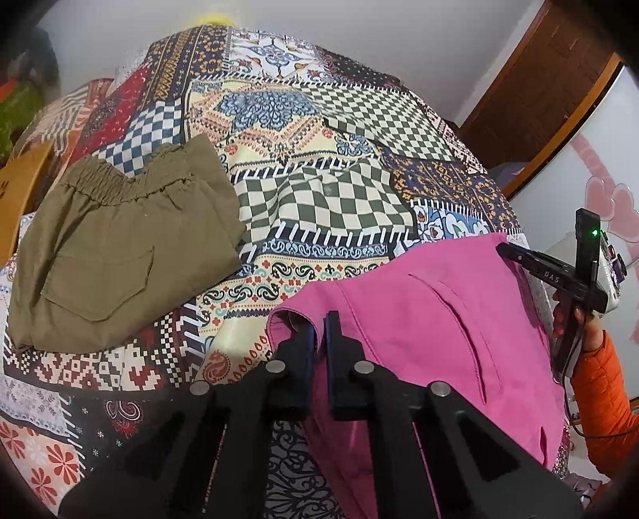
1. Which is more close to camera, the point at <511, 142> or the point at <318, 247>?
Should be the point at <318, 247>.
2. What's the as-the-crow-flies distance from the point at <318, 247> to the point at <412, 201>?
Best guess: 132mm.
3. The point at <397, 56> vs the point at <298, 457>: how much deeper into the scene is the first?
The point at <397, 56> is 1064mm farther back.
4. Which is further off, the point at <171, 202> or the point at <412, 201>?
The point at <412, 201>.
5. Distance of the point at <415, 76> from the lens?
Depth: 1341mm.
